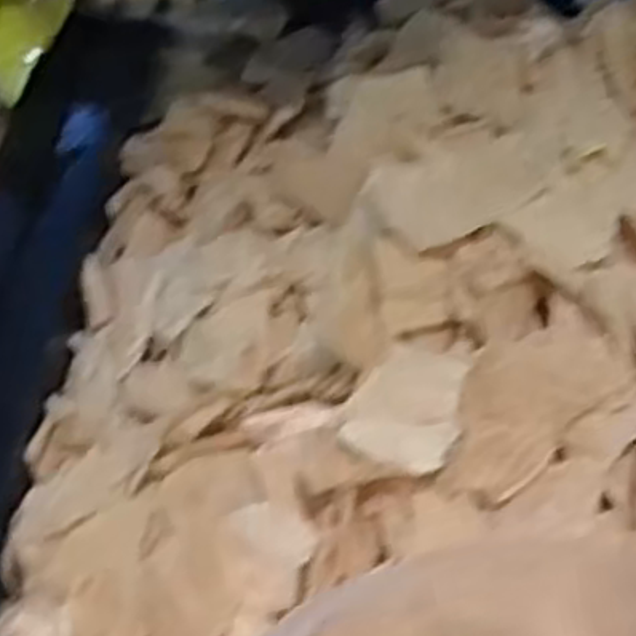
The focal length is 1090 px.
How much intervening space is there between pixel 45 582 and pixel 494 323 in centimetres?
24.4

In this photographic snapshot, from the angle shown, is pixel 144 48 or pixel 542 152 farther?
pixel 144 48

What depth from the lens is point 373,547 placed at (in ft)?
1.49

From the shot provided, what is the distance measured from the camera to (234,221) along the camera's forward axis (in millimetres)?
616

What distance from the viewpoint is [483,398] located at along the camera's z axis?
467 millimetres

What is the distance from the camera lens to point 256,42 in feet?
2.55

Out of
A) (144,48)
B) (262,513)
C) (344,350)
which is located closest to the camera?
(262,513)

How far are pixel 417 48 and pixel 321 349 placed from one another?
0.23 m

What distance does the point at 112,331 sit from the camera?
0.60m

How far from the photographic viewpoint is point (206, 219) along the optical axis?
0.63 m

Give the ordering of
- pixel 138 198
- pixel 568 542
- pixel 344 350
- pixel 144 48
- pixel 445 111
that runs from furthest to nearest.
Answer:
pixel 144 48
pixel 138 198
pixel 445 111
pixel 344 350
pixel 568 542

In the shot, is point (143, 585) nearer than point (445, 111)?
Yes

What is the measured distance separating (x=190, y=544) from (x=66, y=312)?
8.15 inches

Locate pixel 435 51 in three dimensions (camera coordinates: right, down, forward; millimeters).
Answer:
(69, -157, 642)

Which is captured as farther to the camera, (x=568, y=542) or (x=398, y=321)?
(x=398, y=321)

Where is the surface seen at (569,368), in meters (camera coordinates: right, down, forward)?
(0.110, 0.022, 0.470)

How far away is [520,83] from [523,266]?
0.368 feet

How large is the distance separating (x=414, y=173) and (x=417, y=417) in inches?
5.33

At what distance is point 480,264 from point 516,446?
88 millimetres

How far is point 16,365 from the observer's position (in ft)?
1.91

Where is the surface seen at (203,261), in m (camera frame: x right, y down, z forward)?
(-0.063, -0.031, 0.604)

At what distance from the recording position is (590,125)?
0.56 m

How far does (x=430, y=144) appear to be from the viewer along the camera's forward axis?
1.748 feet
